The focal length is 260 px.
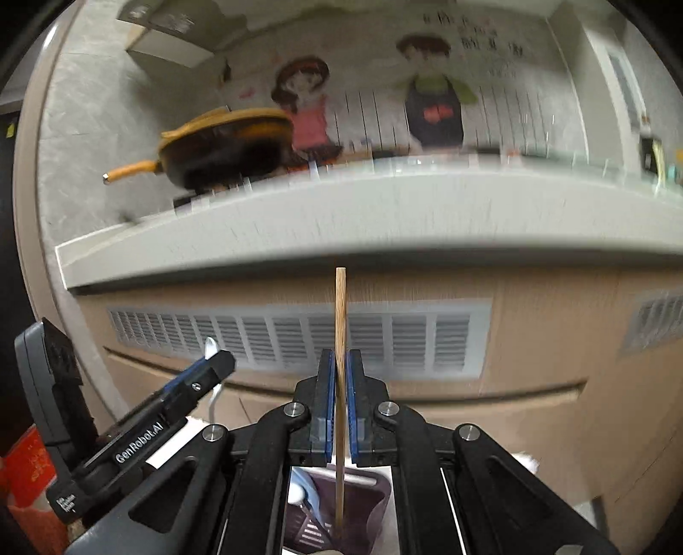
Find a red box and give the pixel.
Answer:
[25, 469]

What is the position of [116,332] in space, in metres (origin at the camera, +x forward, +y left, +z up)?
(0.374, 0.443, -0.085)

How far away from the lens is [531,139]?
0.526 metres

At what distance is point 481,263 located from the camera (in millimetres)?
185

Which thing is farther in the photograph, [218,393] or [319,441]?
[218,393]

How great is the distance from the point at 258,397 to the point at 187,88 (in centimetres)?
109.5

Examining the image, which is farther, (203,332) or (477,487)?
(203,332)

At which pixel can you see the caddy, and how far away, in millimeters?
(366, 507), 164 millimeters

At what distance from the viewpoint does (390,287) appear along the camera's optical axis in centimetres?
21.1

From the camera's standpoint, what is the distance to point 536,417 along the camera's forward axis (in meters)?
0.221

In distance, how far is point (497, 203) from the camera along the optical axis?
144mm

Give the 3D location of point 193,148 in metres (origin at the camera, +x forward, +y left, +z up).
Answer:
(0.365, 0.261, 0.251)

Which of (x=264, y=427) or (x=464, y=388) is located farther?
(x=464, y=388)

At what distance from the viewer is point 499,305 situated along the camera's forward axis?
0.193 meters

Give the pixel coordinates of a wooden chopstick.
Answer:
(340, 307)

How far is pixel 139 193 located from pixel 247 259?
0.700 meters

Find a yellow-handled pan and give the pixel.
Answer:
[222,144]

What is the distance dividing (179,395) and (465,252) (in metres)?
0.217

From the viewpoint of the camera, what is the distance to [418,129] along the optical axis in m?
0.617

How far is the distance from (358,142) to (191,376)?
728 mm

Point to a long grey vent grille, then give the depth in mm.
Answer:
[298,337], 252 mm

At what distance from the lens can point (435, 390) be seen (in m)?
0.238
